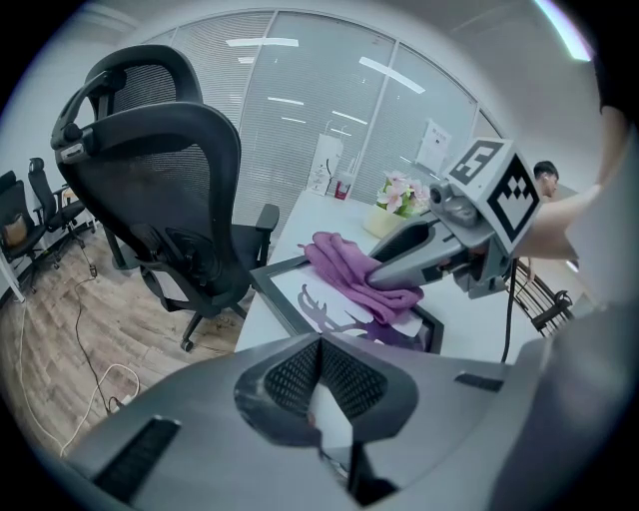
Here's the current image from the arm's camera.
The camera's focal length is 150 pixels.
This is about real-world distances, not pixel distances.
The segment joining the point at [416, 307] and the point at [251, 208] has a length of 1600mm.
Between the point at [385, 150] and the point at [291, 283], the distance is 1551mm.
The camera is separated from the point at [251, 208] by 1420mm.
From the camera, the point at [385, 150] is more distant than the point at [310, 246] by 956mm.
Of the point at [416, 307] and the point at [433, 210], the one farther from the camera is the point at [416, 307].
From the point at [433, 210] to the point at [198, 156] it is 302mm.
